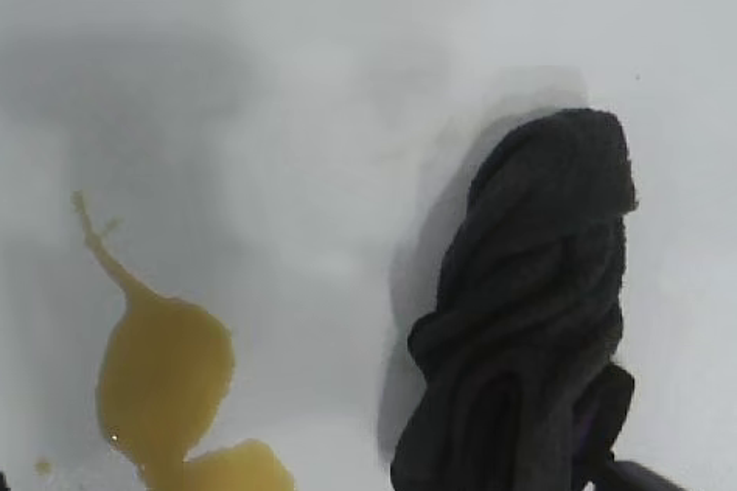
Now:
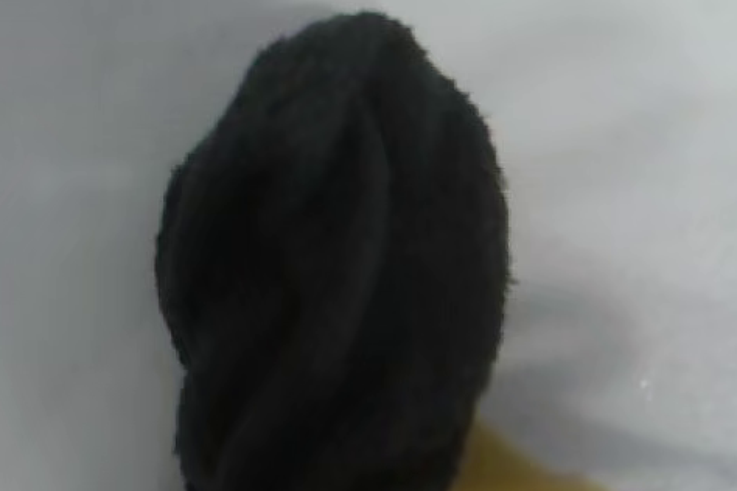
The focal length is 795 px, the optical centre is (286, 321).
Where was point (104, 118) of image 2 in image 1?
out of view
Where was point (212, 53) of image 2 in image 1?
out of view
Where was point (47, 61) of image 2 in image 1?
out of view
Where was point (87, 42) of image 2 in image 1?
out of view
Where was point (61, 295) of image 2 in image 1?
out of view
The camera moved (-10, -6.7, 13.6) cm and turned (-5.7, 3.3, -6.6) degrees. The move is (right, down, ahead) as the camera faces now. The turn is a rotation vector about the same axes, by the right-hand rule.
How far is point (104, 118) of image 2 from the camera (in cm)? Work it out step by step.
In image 1: out of view, so can't triangulate
Estimated depth ≈ 14.6 cm
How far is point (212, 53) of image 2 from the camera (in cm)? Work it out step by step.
In image 1: out of view, so can't triangulate
Estimated depth ≈ 14.1 cm
